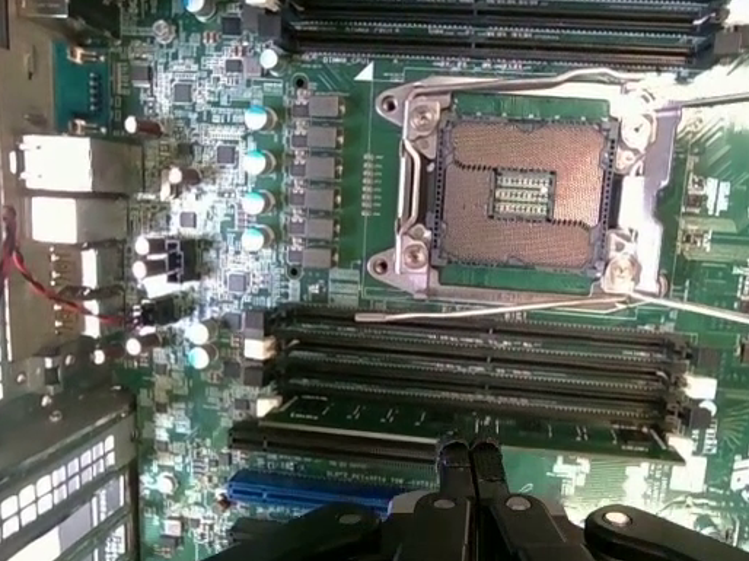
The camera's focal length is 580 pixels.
The answer for where the ram is vertically in the image relative to the empty processor socket is down.
For horizontal centring in the image, the ram has to move to the left.
